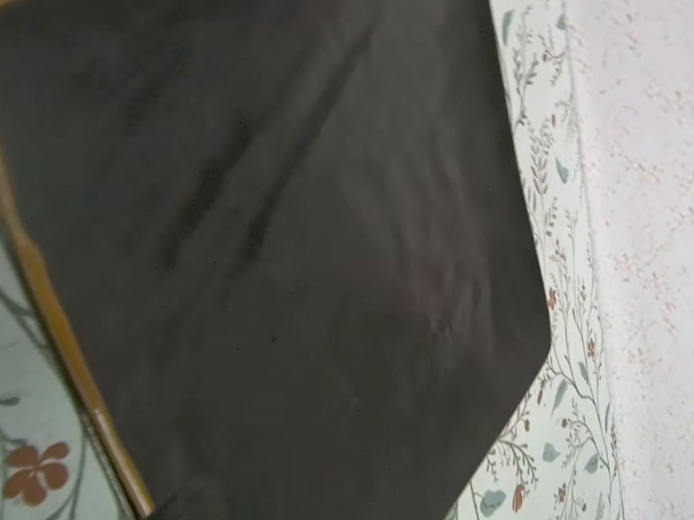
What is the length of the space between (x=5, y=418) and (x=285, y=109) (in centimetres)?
10.4

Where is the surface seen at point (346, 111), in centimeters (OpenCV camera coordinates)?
(0.1, -4.8, 18.9)

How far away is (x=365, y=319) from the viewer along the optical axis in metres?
0.204

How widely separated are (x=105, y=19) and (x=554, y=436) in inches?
15.03

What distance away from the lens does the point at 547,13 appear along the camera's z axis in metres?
0.370

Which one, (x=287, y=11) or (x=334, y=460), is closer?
(x=287, y=11)

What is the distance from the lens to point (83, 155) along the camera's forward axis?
0.440 feet

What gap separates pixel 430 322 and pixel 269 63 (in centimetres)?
11.7

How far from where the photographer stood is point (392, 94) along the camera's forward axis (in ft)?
0.671

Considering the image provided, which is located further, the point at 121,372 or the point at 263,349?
the point at 263,349

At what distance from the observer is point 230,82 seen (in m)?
0.157

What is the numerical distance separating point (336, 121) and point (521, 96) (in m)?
0.209

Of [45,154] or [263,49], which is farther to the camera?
[263,49]

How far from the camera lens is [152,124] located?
144mm

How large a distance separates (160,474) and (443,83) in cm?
15.9

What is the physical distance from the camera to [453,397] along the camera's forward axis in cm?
24.6

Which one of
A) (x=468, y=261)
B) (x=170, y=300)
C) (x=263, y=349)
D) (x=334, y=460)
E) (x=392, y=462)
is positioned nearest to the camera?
(x=170, y=300)

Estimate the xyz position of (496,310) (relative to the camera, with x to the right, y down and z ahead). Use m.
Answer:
(0.074, 0.023, 0.269)

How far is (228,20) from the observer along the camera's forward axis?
0.154 meters

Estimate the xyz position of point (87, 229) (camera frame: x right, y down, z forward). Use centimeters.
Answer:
(-5.4, -0.7, 13.7)

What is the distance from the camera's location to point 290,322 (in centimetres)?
18.0

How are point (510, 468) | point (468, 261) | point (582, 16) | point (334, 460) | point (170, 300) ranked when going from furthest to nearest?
point (582, 16)
point (510, 468)
point (468, 261)
point (334, 460)
point (170, 300)
